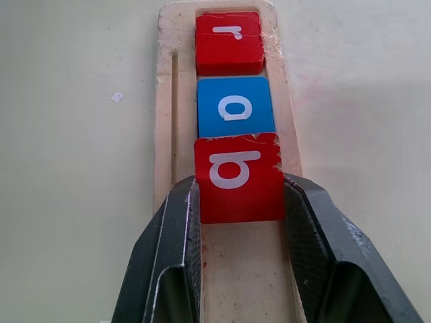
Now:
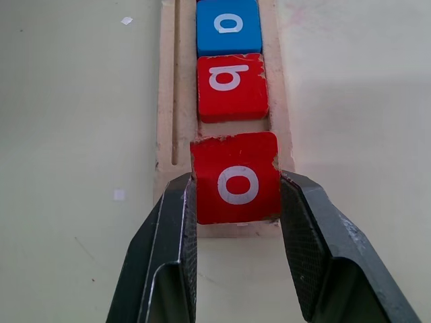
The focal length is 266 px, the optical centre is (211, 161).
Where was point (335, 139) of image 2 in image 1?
hidden
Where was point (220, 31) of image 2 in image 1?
[225, 119]
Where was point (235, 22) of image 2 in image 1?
[243, 106]
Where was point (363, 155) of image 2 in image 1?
[398, 269]
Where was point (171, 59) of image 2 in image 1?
[168, 149]
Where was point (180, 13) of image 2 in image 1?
[178, 90]
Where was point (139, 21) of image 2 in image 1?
[131, 97]
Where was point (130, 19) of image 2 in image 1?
[121, 95]
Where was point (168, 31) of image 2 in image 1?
[164, 114]
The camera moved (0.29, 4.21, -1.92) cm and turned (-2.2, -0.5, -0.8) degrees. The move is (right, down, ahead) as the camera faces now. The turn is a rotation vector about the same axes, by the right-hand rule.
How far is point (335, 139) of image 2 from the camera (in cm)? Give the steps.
Match in image 1: hidden, so can't triangulate
Depth by eye ≈ 12.6 cm
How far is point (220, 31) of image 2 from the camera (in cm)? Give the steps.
Match in image 1: (225, 119)
Lens distortion: small
With the camera's turn undone = (225, 119) rotated by (2.2, 0.5, 0.8) degrees = (228, 109)
Disparity in y = 109 - 31 = 78 px
Pixels from centre = 109 - 161 = -52 px
Depth = (focal length × move down - pixels from centre × move ahead) / disparity = (266 × 4.21 - (-52) × (-1.92)) / 78 = (1119.86 - 99.84) / 78 = 1020.02 / 78 = 13.1 cm
